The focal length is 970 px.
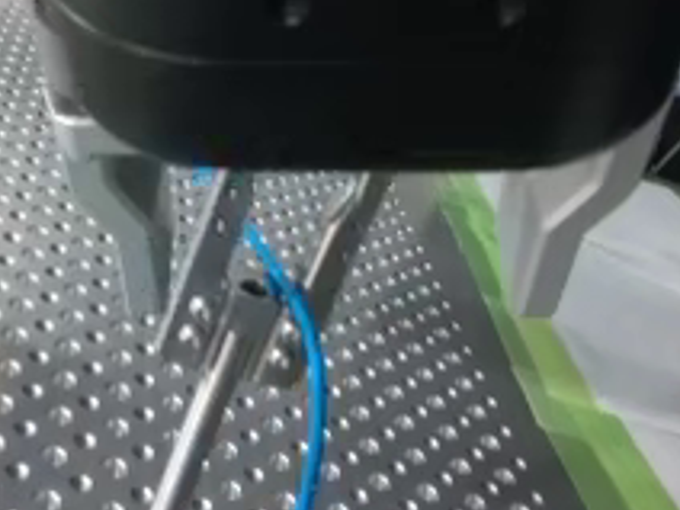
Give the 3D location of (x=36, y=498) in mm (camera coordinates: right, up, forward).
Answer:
(-93, -75, 295)

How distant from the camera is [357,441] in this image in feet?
1.251

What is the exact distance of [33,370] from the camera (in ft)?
1.119

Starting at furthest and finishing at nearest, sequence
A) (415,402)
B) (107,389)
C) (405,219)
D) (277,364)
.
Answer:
(405,219) > (415,402) > (107,389) > (277,364)

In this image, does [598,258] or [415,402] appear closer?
[415,402]

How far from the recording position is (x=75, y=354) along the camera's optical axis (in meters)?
0.362

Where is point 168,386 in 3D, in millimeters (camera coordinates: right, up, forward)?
(-65, -50, 364)

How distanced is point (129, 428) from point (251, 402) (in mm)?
57

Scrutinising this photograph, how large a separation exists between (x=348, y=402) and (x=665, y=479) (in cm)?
15.3

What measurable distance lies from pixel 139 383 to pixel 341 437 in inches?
3.19

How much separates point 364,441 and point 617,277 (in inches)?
13.53

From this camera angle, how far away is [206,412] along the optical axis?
20.6 centimetres

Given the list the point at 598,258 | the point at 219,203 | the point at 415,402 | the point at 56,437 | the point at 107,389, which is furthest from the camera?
the point at 598,258

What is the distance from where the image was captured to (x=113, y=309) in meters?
0.393

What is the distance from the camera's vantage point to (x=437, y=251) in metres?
0.574

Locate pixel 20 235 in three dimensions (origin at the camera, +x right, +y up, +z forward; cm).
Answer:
(-13.9, 0.8, 41.5)

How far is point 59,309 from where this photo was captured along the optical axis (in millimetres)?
379

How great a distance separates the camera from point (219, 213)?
0.183 metres

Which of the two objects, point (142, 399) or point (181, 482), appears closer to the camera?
point (181, 482)

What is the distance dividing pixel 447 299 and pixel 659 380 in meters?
0.126

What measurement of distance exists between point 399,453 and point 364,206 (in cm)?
21.4

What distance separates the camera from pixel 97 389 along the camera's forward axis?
1.137 ft

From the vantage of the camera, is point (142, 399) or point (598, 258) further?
point (598, 258)
